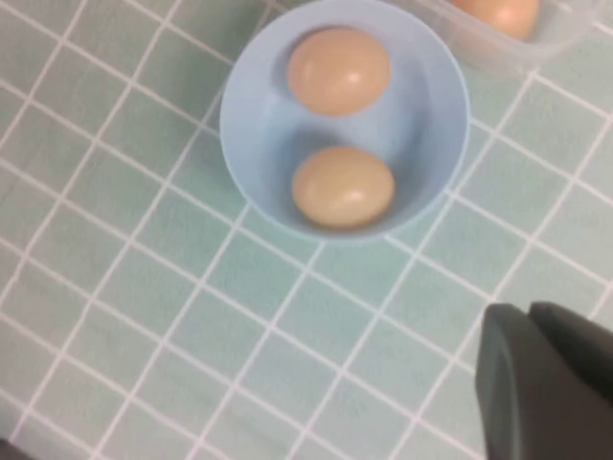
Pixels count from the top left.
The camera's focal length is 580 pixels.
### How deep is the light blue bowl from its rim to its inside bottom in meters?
0.043

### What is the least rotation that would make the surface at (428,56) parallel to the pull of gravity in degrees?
20

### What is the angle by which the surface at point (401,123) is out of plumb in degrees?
83

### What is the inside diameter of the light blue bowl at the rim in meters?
0.115

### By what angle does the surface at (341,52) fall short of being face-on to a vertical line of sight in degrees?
11

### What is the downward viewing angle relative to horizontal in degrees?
86

